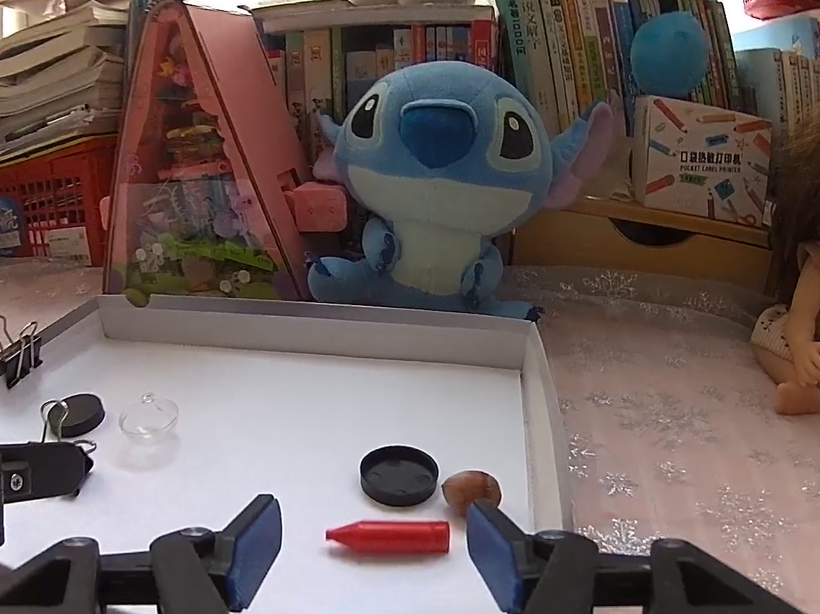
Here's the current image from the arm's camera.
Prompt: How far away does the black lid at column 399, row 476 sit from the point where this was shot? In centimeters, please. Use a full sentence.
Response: The black lid at column 399, row 476 sits 22.9 centimetres from the camera.

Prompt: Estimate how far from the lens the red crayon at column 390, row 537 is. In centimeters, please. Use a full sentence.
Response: From where the picture was taken, the red crayon at column 390, row 537 is about 19.0 centimetres away.

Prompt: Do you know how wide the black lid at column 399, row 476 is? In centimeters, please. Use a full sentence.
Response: The physical width of the black lid at column 399, row 476 comes out to 3.3 centimetres.

